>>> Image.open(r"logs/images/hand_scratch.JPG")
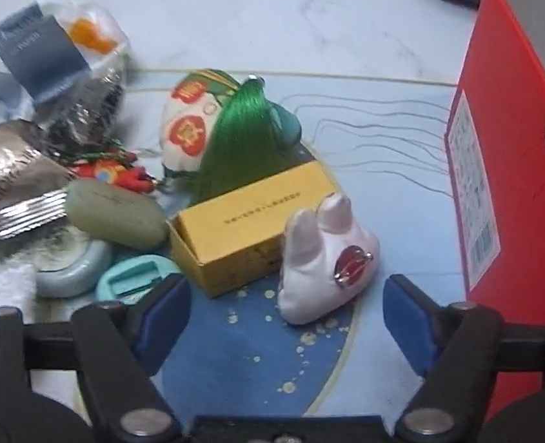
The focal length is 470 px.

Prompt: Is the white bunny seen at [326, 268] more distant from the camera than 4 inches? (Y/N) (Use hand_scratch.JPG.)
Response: Y

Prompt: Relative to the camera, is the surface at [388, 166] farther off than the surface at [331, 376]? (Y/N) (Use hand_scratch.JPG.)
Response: Y

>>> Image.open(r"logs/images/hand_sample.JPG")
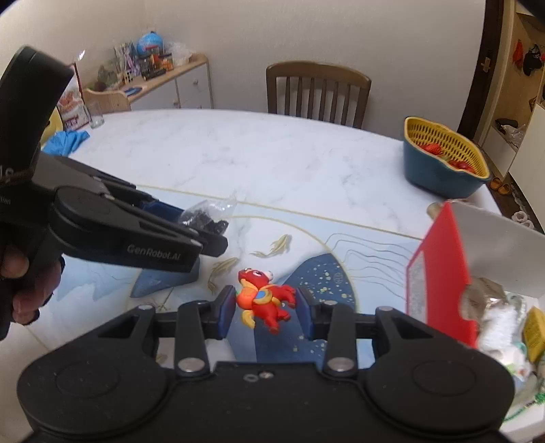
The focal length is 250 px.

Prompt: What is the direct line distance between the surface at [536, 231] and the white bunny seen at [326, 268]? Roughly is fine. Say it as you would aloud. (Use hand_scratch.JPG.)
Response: three inches

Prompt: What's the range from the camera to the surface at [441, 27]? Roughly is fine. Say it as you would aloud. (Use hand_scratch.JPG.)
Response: fourteen inches

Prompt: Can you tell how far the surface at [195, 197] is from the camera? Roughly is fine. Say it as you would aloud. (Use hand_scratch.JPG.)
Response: ten inches

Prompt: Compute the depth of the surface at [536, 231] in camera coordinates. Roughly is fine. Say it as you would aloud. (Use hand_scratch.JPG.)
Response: six inches

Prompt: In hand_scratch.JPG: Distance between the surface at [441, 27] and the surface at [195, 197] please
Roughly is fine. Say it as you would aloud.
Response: ten inches

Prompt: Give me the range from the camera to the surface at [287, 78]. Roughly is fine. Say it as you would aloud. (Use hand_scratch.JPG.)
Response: twelve inches

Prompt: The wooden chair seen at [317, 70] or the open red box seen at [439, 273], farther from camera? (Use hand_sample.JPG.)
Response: the wooden chair

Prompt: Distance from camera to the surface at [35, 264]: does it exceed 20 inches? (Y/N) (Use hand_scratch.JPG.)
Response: N

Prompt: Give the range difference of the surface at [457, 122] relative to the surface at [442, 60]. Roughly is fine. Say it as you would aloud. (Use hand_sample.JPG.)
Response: seven inches

